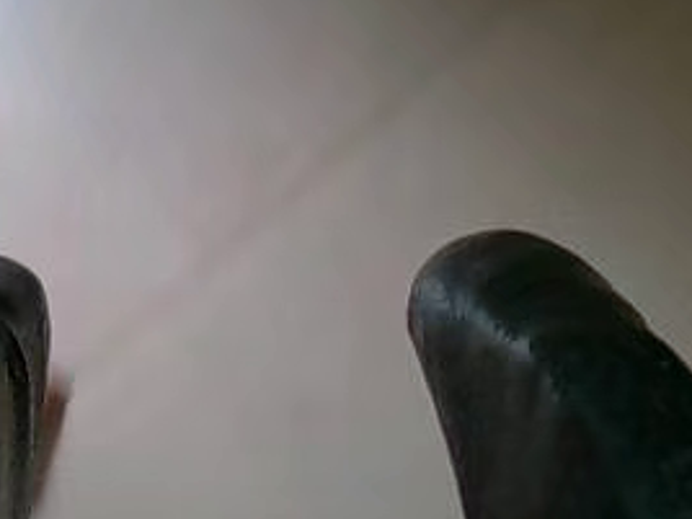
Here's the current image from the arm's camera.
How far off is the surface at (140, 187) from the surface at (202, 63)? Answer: 104 mm.
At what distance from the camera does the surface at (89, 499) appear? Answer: 633 mm.
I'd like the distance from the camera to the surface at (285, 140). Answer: 718 mm.
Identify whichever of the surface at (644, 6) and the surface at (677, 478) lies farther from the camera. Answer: The surface at (644, 6).
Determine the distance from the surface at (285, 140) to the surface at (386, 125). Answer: 73 mm.
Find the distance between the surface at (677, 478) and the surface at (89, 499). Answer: 609 mm.
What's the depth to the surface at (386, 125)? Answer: 740 mm.
